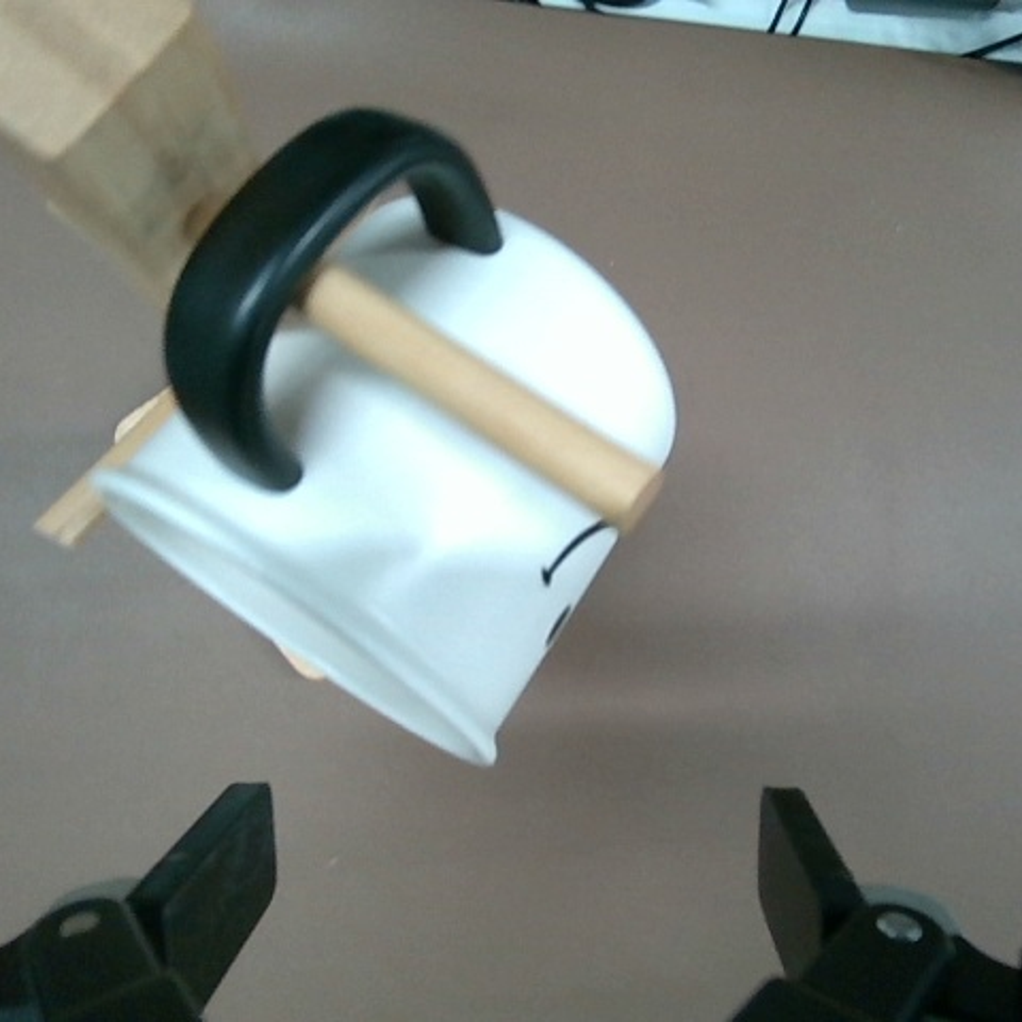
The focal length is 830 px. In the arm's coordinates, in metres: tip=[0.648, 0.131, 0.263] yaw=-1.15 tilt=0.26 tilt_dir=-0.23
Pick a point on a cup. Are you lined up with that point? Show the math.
Cup: at (414, 512)
Spot straight below the gripper: (469, 702)
Error right in the image ≈ -0.019 m
Error up in the image ≈ 0.060 m
Image right, in the arm's axes = (cos(yaw), sin(yaw)) = (cos(-1.15), sin(-1.15)) = (0.408, -0.913)
Image up, in the arm's axes = (-sin(yaw), cos(yaw)) = (0.913, 0.408)
Move = error right · image right + error up · image up = -0.019 · (0.408, -0.913) + 0.060 · (0.913, 0.408) = (0.047, 0.042) m
Target = tip + move = (0.648, 0.131) + (0.047, 0.042) = (0.695, 0.173) m
Length of the move = √(0.047² + 0.042²) = 0.063 m
Lined up (within 0.02 m)? 0.063 ≥ 0.02, so no
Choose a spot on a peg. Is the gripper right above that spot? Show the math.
Peg: at (484, 401)
Spot straight below the gripper: (469, 702)
Error right in the image ≈ -0.009 m
Error up in the image ≈ 0.071 m
Image right, in the arm's axes = (cos(yaw), sin(yaw)) = (cos(-1.15), sin(-1.15)) = (0.408, -0.913)
Image up, in the arm's axes = (-sin(yaw), cos(yaw)) = (0.913, 0.408)
Move = error right · image right + error up · image up = -0.009 · (0.408, -0.913) + 0.071 · (0.913, 0.408) = (0.061, 0.037) m
Target = tip + move = (0.648, 0.131) + (0.061, 0.037) = (0.709, 0.168) m
Length of the move = √(0.061² + 0.037²) = 0.071 m
Lined up (within 0.02 m)? 0.071 ≥ 0.02, so no
